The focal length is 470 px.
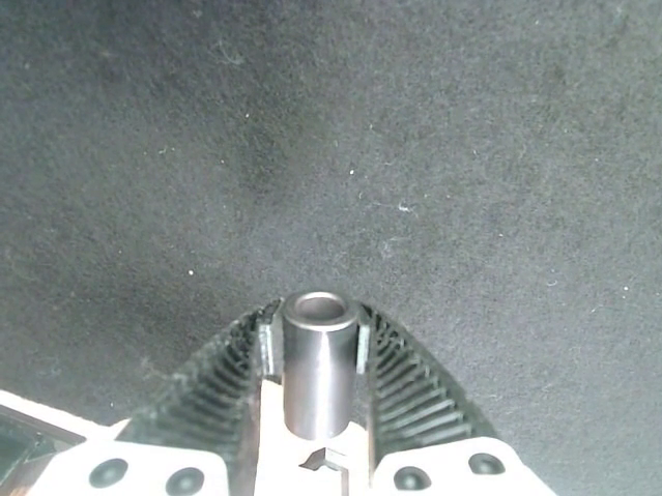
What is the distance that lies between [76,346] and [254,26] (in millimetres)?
145

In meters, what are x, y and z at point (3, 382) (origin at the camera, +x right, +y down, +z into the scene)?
(-0.141, 0.058, 0.205)

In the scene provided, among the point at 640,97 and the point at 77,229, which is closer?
the point at 640,97

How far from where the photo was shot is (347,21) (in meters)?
0.145

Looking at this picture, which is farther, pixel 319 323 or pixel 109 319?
pixel 109 319

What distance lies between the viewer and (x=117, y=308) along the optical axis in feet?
0.616

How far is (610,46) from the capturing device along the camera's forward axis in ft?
0.478

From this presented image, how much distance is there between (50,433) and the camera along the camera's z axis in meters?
0.211

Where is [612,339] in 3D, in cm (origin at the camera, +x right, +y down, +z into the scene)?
(11.5, 3.7, 18.9)

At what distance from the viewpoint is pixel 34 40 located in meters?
0.149

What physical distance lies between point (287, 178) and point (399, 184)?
0.130 feet

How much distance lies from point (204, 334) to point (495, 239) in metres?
0.121

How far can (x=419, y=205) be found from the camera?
0.168 m

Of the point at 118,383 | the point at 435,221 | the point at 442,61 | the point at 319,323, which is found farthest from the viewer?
the point at 118,383

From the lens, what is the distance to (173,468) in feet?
0.241

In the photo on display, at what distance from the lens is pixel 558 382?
199mm

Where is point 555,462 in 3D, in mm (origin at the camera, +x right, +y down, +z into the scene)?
(105, 101, 217)

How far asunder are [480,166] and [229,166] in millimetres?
87

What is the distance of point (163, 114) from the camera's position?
157 millimetres

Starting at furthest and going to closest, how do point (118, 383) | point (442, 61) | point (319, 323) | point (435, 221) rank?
point (118, 383)
point (435, 221)
point (442, 61)
point (319, 323)

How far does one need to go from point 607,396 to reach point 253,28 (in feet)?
0.669

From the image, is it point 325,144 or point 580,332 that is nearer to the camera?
point 325,144

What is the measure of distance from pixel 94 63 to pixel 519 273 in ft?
0.541
